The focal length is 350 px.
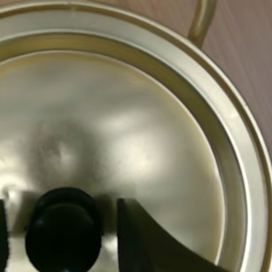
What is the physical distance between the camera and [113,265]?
0.444ft

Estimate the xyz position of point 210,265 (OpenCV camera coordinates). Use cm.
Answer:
(1.6, 2.8, 7.7)

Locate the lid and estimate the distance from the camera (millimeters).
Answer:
[76, 111], 137 millimeters

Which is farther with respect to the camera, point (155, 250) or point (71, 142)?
point (71, 142)

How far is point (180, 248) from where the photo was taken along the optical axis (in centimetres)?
8.6

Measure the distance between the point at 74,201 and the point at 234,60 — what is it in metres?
0.144

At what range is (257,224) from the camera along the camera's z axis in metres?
0.144

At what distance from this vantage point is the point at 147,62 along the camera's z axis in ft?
0.456

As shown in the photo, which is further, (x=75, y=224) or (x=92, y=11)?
(x=92, y=11)

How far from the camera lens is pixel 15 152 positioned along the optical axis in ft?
0.441

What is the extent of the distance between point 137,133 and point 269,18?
0.134 metres

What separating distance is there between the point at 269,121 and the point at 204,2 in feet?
0.377

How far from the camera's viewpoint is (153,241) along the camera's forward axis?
0.292 feet

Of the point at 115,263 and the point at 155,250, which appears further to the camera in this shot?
the point at 115,263

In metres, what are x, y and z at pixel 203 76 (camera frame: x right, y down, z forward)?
(0.026, -0.024, 0.140)

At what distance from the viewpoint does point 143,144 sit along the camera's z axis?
0.464 ft

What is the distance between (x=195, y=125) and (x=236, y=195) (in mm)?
33

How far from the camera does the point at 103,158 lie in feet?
0.457
